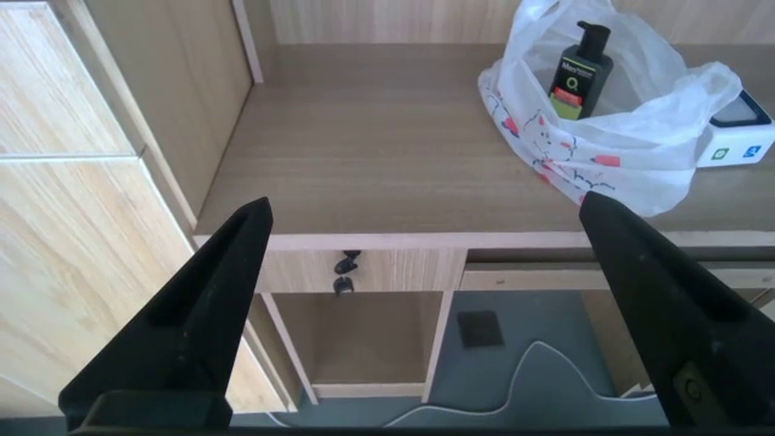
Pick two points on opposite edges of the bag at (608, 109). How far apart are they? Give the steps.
Actual size ≈ 26.3 cm
Edge pixels: (504, 52), (697, 158)
Apparent size = sqrt((697 - 504)^2 + (158 - 52)^2) = 220 px
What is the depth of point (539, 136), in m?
0.468
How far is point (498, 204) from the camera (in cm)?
48.1
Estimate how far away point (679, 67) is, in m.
0.475
